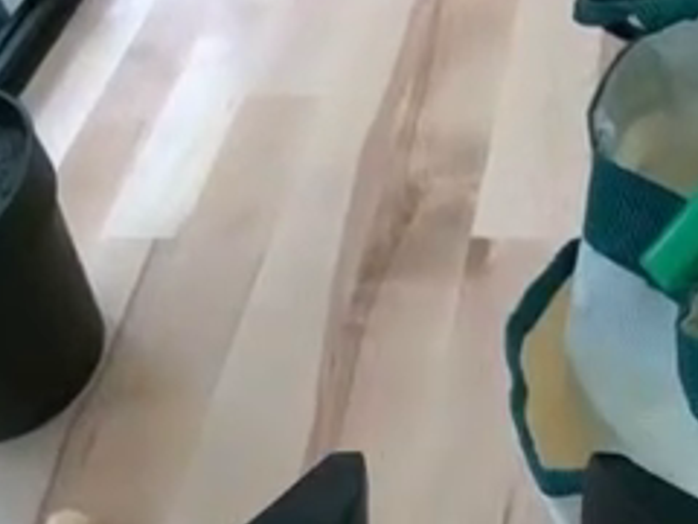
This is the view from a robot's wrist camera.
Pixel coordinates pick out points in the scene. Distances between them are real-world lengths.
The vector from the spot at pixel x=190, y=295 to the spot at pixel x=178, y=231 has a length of 4.1 cm.
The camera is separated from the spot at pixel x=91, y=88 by 52.7 cm.
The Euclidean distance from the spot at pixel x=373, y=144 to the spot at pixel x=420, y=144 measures 2.2 cm.
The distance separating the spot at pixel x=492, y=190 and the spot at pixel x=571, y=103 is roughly 6.2 cm.
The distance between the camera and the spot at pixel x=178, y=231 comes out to 43.3 cm.
